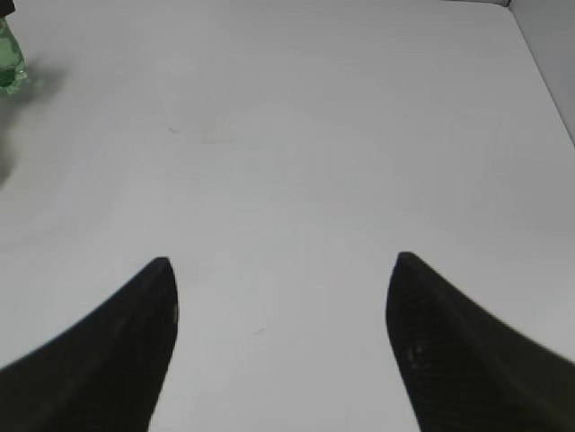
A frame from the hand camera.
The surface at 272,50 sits 532 mm from the camera.
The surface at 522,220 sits 389 mm from the camera.
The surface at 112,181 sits 404 mm from the camera.
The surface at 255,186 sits 405 mm from the camera.
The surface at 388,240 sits 373 mm from the camera.
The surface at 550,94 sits 499 mm from the camera.
